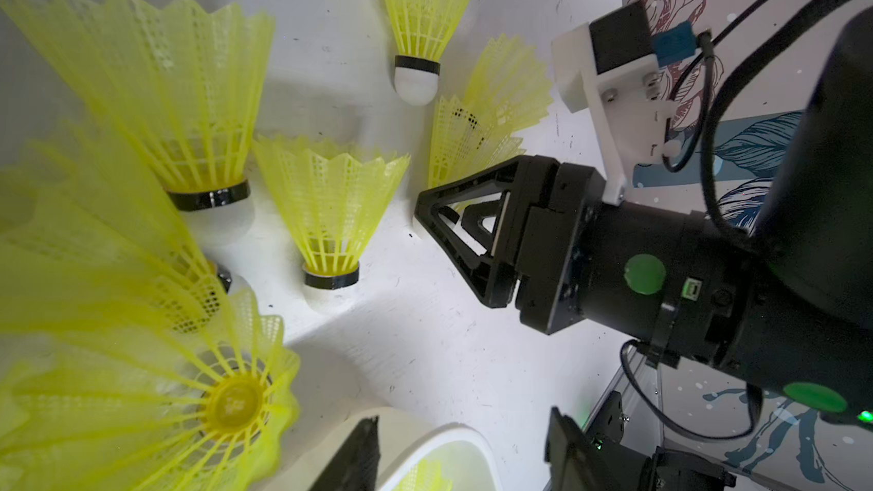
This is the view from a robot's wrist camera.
- Depth estimate for the shuttlecock located at (x=166, y=69), please. A rough figure will do. Write numbers in words.
- Ten centimetres
- How far across, left or right, is the shuttlecock located at (x=166, y=69) from the jaws? A rough figure will do. Write numbers in words.
- Left nine centimetres
